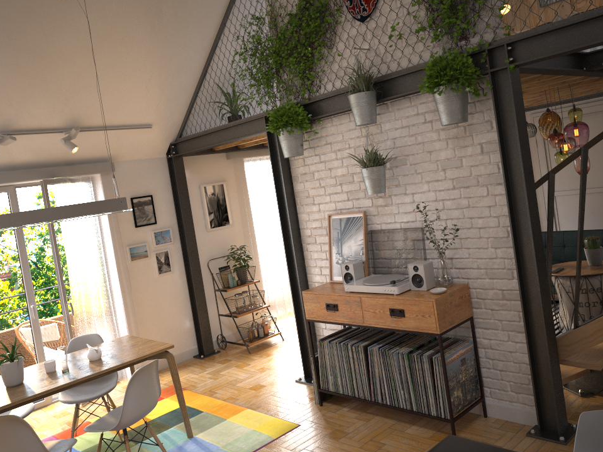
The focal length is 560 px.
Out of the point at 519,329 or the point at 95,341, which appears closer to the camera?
the point at 519,329

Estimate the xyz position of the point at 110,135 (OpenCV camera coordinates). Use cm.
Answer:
(-197, -94, 571)

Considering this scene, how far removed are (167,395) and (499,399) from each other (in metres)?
3.06

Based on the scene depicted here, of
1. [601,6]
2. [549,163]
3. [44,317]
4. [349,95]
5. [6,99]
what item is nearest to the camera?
[349,95]

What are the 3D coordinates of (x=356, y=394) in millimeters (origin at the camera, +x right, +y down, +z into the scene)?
(424, 1291, 4335)

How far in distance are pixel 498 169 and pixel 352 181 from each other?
128 centimetres

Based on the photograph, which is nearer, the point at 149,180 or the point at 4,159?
the point at 4,159

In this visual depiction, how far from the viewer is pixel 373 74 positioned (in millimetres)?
4141

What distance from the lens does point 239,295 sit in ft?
21.6

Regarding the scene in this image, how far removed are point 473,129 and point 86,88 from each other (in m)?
3.48

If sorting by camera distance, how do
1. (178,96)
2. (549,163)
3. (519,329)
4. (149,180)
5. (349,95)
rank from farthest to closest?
(549,163)
(149,180)
(178,96)
(349,95)
(519,329)

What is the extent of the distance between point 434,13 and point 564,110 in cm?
486

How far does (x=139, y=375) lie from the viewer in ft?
12.0

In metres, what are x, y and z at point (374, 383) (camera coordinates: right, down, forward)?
(0.54, 1.16, 4.18)

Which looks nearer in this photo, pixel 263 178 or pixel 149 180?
pixel 149 180

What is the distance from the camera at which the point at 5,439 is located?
3.21 metres

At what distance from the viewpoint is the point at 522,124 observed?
3461mm

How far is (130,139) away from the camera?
5925 millimetres

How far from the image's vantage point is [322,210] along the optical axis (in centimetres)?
488

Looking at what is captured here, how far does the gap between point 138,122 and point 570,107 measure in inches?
229

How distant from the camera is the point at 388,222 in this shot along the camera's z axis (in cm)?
438

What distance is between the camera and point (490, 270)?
3829 millimetres

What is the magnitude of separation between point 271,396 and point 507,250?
2.49m
